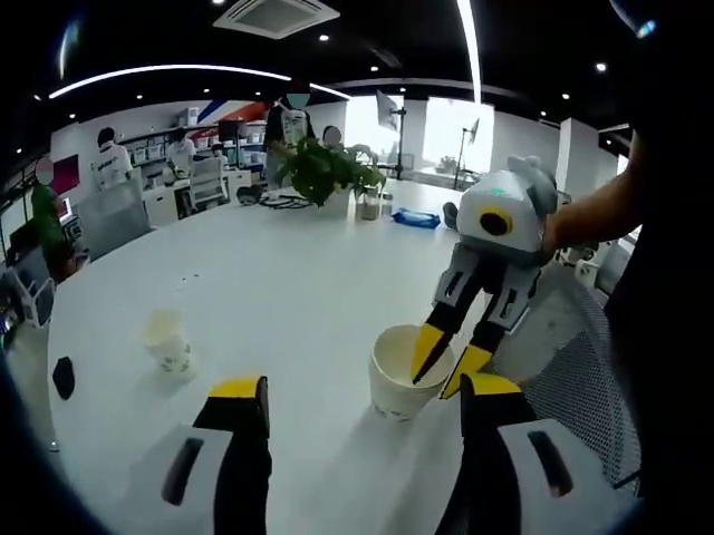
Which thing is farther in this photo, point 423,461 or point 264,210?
point 264,210

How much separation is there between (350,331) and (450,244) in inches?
19.31

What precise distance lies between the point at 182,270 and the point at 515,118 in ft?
20.381

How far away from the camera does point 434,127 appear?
473.5 centimetres

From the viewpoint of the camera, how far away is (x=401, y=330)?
8.67 inches

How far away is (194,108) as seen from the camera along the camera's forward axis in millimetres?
3318

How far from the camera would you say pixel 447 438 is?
0.203 metres

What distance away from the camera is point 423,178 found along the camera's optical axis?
3.393 meters

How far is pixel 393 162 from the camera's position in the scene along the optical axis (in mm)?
2191

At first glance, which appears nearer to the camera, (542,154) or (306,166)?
(306,166)

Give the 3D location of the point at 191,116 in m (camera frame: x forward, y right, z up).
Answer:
(3.324, -3.760, 3.287)

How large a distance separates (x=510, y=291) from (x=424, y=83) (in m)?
5.595

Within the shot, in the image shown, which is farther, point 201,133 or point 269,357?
point 201,133

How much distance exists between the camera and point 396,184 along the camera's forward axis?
5.806ft

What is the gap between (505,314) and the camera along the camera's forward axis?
159 mm

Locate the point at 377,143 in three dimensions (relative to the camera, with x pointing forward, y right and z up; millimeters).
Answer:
(5199, 363, 3007)

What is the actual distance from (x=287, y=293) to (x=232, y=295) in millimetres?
114

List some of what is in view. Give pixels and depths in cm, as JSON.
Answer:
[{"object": "white bench", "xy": [290, 279], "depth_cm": 48.2}]
